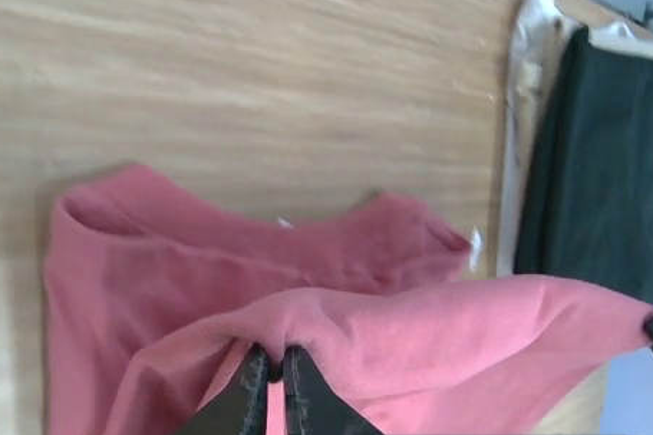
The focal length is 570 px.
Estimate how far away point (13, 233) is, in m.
0.192
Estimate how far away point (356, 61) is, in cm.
28.4
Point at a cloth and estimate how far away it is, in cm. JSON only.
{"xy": [164, 283], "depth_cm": 22.2}
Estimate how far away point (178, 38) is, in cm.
21.9
